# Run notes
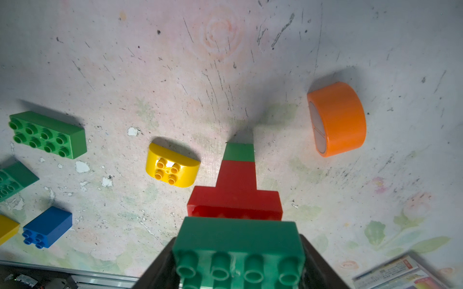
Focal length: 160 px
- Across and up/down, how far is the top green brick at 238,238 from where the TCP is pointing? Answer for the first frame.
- Right by 0.2 centimetres, then up by 1.9 centimetres.
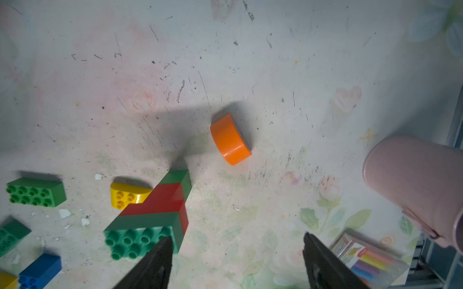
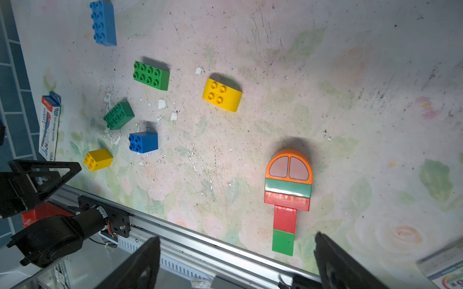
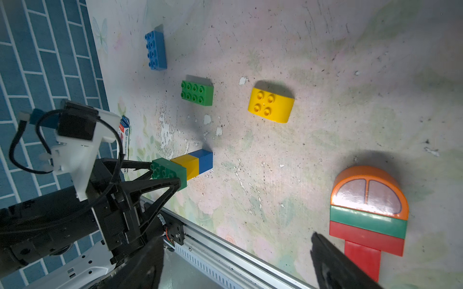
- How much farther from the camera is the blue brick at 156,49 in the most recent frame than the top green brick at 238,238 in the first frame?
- 25.8 centimetres.
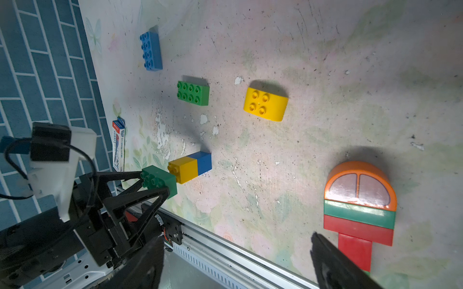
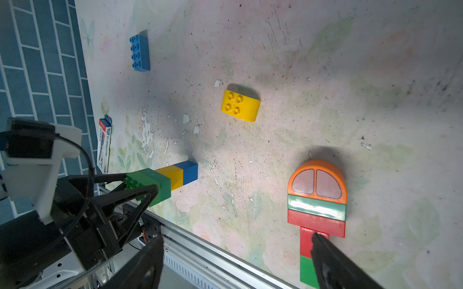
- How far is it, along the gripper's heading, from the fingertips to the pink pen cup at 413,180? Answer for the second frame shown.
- 10.1 centimetres.
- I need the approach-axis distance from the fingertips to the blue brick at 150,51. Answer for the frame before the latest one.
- 32.8 centimetres.
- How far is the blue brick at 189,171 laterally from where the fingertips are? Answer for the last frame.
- Left by 8.6 centimetres.
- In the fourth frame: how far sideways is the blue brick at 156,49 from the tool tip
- Left by 16.2 centimetres.
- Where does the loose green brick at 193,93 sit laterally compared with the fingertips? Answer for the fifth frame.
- Left by 7.6 centimetres.
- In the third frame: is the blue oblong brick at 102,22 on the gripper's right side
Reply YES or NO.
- NO.
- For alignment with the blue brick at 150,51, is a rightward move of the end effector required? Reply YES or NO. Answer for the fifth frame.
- NO.
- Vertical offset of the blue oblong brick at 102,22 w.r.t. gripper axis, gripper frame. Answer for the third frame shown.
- Up by 15.2 centimetres.
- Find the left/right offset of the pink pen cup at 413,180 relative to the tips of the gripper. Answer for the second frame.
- Right by 21.7 centimetres.
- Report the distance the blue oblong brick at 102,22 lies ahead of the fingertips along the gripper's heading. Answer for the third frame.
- 31.6 centimetres.
